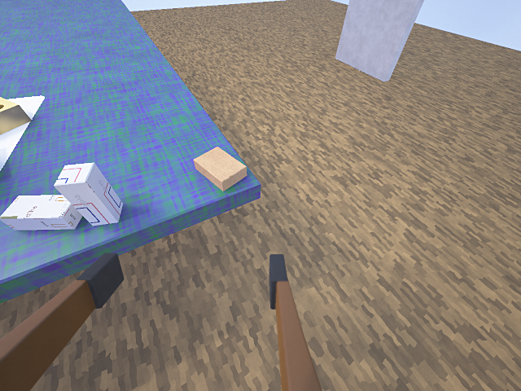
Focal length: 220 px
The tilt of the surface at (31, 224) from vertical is 0°.
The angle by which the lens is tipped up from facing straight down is 41°.
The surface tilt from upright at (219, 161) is 90°.
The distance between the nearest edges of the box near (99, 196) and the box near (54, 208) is 0.012 meters.
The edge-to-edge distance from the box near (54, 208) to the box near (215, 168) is 0.119 meters.
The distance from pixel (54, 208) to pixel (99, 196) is 0.053 meters.
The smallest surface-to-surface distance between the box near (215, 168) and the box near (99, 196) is 0.088 meters.
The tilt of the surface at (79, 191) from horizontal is 90°.
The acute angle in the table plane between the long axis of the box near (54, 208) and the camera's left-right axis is 2°.
